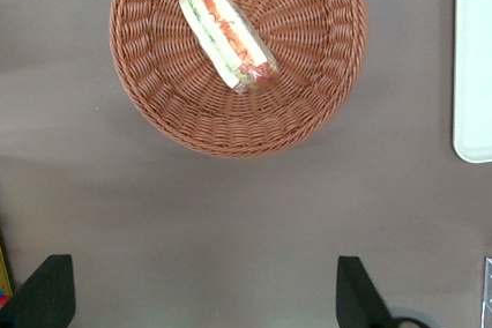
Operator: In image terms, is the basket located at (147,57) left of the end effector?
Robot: Yes
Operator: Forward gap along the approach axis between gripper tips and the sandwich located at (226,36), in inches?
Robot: 12.7 inches
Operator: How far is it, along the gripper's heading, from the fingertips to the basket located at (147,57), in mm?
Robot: 403 millimeters
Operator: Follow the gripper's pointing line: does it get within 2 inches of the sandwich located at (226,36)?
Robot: No
